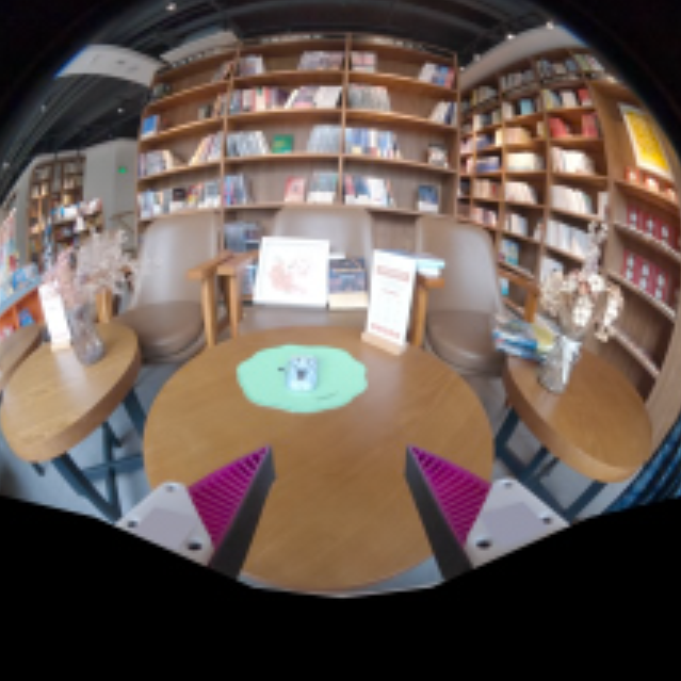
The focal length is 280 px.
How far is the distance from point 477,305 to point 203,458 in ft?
4.210

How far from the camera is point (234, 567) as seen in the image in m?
0.068

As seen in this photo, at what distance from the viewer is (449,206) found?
1936 mm

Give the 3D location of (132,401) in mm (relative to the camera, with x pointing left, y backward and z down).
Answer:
(607, -632, 174)

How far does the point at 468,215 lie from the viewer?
11.355 feet

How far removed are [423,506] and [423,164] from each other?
2176 millimetres

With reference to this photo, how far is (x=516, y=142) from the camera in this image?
1834mm

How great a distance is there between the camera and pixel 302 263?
1.134 metres

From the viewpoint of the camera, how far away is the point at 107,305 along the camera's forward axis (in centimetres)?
95.0

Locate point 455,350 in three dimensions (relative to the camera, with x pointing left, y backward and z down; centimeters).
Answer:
(-38.7, -88.8, 3.1)

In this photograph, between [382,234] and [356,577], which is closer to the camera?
[356,577]

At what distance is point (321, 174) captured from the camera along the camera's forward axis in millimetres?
1749

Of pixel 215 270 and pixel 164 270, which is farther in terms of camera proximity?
pixel 164 270

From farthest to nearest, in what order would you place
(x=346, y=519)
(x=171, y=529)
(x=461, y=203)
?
(x=461, y=203), (x=346, y=519), (x=171, y=529)

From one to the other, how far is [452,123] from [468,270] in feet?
4.627

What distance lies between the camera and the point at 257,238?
6.496 feet

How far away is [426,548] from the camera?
24.5 cm

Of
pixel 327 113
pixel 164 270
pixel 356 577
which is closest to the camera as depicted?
pixel 356 577

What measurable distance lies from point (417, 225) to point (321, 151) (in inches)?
42.46

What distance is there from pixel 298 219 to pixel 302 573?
4.112ft

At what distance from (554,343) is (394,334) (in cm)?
38.6

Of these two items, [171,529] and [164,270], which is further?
[164,270]

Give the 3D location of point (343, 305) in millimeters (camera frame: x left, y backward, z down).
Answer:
(-13, -1115, -141)
